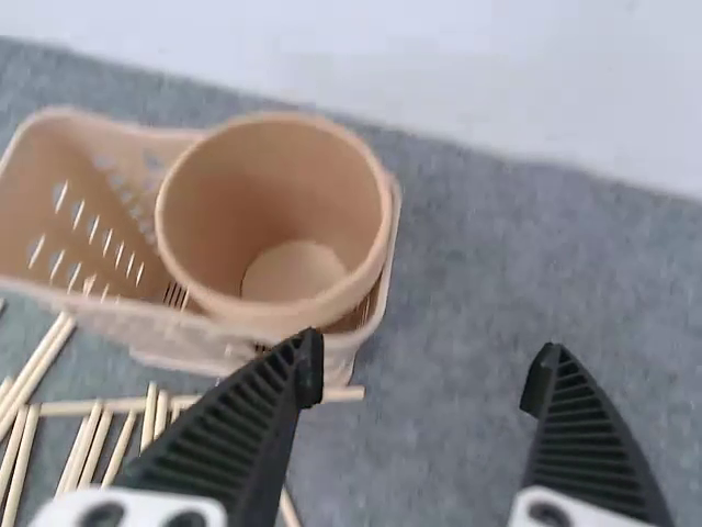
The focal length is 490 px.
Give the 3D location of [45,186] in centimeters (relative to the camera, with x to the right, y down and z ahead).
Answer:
(-12.3, -3.0, 19.3)

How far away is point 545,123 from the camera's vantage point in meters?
0.363

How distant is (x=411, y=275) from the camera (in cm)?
35.1

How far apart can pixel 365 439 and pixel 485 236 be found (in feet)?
0.553

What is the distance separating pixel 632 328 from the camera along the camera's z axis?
13.73 inches

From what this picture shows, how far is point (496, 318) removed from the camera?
34.3 cm

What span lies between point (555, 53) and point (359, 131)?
152 millimetres

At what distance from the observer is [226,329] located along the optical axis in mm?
174

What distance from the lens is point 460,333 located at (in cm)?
33.7

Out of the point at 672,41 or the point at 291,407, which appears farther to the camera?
the point at 672,41

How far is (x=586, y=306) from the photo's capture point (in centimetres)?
35.2

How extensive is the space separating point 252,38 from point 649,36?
0.823ft

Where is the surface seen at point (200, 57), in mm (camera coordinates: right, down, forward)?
(-122, -156, 376)

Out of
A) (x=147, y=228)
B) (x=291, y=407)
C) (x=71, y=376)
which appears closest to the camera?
(x=291, y=407)

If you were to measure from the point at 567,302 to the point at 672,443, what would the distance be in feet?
0.358

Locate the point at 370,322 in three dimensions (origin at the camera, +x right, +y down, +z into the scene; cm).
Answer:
(0.3, 2.0, 17.3)

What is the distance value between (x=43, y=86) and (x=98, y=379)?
0.240 meters

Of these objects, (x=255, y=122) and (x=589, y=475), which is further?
(x=255, y=122)

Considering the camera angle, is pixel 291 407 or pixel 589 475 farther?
pixel 291 407

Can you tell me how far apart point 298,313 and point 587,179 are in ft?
1.057

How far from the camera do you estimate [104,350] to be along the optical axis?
1.028 ft

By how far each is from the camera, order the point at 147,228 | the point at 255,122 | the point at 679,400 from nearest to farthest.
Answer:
the point at 255,122 → the point at 147,228 → the point at 679,400

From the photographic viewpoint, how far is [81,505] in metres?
0.071
